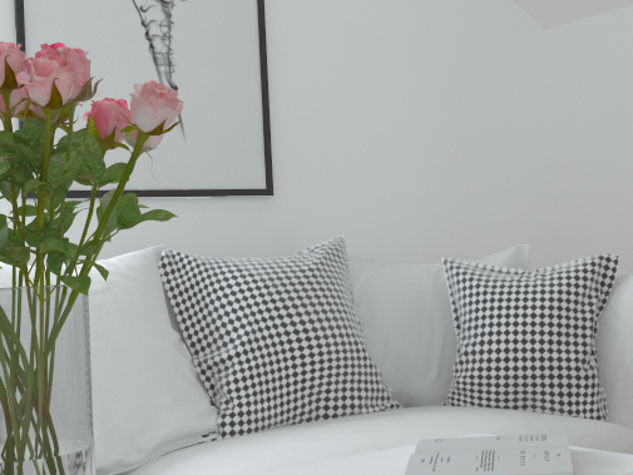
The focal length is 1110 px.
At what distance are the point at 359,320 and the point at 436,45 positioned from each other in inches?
48.4

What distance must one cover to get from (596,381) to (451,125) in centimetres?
126

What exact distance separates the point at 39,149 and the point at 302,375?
139 centimetres

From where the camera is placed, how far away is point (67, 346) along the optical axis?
4.31 ft

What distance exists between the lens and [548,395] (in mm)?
2663

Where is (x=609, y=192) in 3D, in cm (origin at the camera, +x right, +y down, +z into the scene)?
(99, -15, 366)

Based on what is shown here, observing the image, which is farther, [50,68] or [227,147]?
[227,147]

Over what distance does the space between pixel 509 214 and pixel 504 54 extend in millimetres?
558

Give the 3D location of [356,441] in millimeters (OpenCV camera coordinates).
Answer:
(85, 424, 2329)

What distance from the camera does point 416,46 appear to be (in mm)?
3596

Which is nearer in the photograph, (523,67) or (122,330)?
(122,330)

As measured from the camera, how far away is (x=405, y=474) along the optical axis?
1.50 m

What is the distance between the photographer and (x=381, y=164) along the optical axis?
11.5 ft

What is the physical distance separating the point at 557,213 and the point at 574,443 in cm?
154

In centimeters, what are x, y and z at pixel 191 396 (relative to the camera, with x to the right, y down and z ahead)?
(-27, 35, 250)

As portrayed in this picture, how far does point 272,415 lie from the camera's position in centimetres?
256

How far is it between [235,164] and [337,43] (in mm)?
537

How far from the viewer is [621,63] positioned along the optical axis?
142 inches

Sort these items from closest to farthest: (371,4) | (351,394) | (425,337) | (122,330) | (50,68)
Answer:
(50,68) < (122,330) < (351,394) < (425,337) < (371,4)

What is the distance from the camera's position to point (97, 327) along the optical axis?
2460mm

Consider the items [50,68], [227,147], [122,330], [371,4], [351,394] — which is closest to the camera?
[50,68]

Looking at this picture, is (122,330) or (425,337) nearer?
(122,330)

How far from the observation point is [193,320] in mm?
2669
